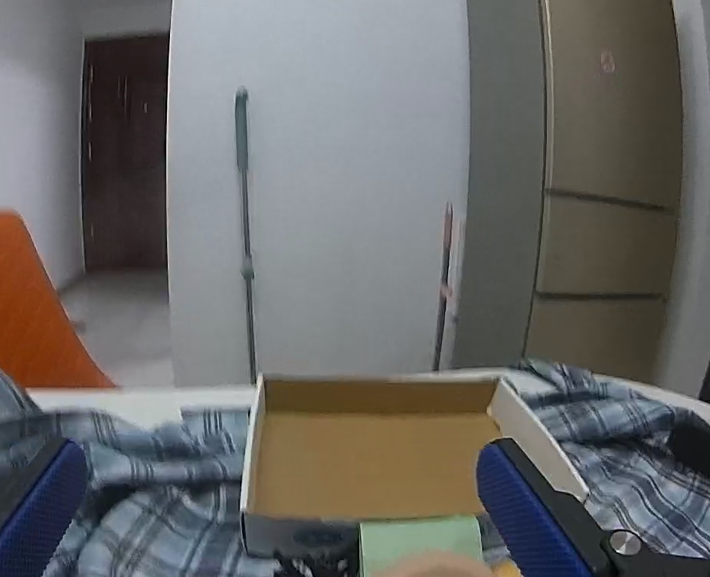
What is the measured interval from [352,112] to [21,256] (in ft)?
3.363

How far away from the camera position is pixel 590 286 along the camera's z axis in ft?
3.701

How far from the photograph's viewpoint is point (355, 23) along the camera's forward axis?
131.7 centimetres

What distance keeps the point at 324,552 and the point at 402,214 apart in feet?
4.302

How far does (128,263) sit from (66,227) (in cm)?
66.1

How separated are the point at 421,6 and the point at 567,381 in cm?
130.3

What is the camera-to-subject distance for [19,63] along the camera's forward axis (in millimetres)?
2205

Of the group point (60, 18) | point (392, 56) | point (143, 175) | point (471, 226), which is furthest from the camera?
point (143, 175)

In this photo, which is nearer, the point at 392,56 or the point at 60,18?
the point at 392,56

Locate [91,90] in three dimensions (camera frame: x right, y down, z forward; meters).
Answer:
(-2.213, -1.767, 3.357)

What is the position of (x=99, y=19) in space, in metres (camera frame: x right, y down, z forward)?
(-2.122, -2.412, 3.188)

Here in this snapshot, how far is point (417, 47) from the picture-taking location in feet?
4.507

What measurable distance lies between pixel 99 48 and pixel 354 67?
3.230 metres

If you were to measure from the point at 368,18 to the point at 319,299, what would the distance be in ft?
3.030

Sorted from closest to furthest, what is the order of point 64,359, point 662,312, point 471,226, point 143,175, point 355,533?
point 355,533, point 64,359, point 662,312, point 471,226, point 143,175

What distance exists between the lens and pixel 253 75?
4.260 ft

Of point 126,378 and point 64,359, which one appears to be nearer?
point 64,359

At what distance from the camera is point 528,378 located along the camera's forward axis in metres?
0.585

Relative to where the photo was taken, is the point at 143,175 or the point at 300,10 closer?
the point at 300,10

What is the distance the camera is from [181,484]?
295mm

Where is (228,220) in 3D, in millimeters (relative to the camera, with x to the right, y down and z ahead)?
(-381, -210, 1387)

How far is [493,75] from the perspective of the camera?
1261 mm

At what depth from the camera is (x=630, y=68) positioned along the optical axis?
999mm
